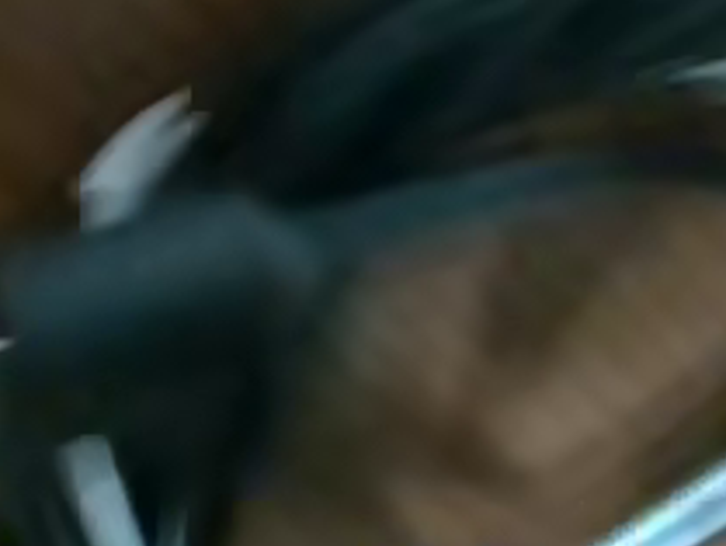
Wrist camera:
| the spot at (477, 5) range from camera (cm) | 8.8 |
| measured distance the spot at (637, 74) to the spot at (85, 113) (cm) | 4.5 |
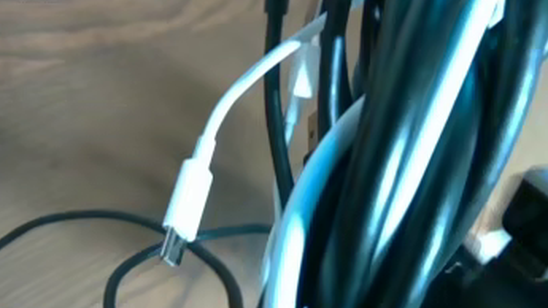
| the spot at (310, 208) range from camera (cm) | 7.3 |
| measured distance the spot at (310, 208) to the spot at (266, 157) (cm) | 43.5 |
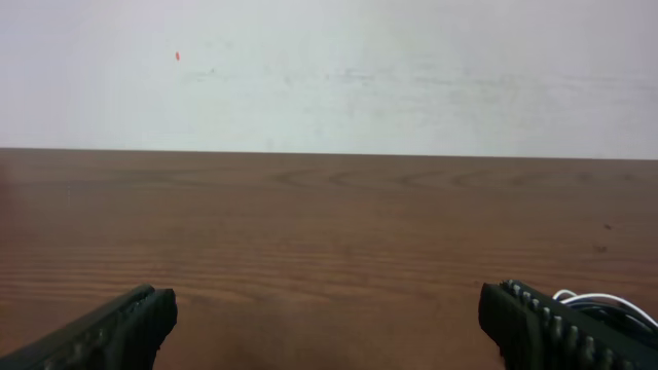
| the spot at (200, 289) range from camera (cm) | 32.6 |
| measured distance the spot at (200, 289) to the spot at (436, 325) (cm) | 22.6 |
